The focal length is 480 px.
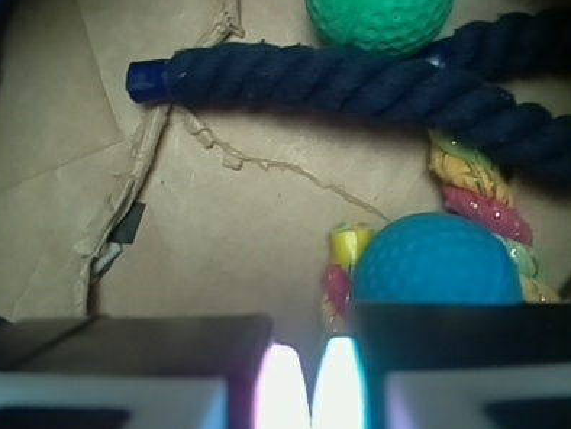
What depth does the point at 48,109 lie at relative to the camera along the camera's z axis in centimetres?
15.3

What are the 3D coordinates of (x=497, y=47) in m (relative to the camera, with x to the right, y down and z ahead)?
(0.058, -0.045, 0.125)

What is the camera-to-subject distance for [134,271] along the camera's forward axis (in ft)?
0.50

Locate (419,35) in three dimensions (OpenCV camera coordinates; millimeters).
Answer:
(35, -46, 119)

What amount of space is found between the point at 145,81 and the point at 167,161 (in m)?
0.03

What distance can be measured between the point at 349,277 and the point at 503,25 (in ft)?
0.27

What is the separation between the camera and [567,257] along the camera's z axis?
138 mm

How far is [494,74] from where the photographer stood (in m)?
0.13

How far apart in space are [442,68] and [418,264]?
1.93 inches

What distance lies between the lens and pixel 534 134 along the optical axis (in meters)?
0.12

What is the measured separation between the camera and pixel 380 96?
0.380 feet

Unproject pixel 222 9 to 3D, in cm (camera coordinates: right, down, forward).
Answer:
(-2.0, -6.6, 14.9)

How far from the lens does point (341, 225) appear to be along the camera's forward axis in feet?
0.48

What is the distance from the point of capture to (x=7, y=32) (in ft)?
0.51

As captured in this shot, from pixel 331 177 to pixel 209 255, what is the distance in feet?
0.15

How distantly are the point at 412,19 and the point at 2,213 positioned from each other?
139 mm

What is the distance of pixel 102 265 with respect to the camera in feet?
0.49
